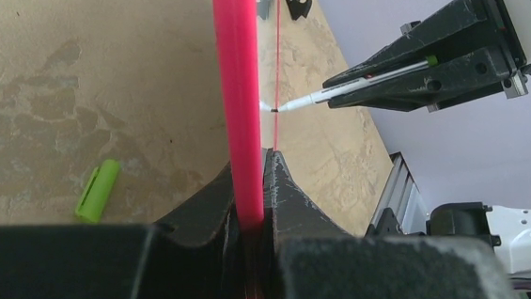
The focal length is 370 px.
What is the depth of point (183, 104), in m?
0.323
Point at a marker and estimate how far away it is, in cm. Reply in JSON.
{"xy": [326, 94], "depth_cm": 28.8}
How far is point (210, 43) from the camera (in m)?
0.387
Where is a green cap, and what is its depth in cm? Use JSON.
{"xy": [95, 197], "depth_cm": 22.3}
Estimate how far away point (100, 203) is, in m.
0.224
